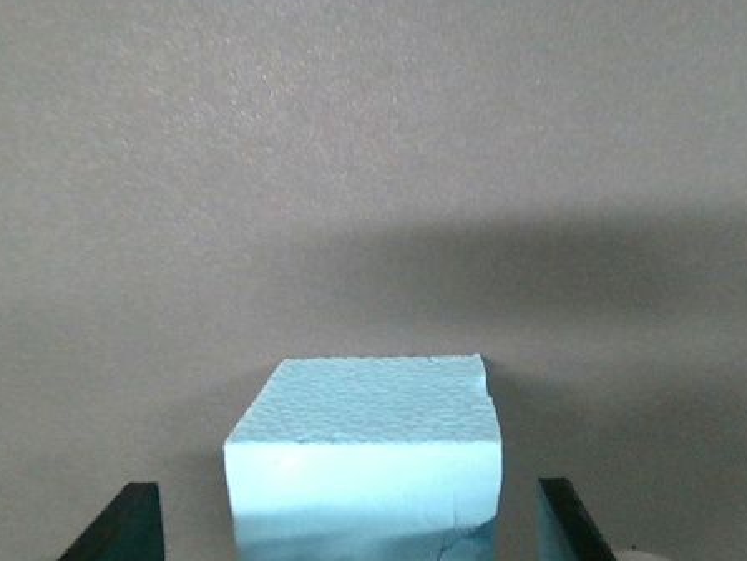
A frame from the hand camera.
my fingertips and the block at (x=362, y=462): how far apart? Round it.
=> about 5 cm
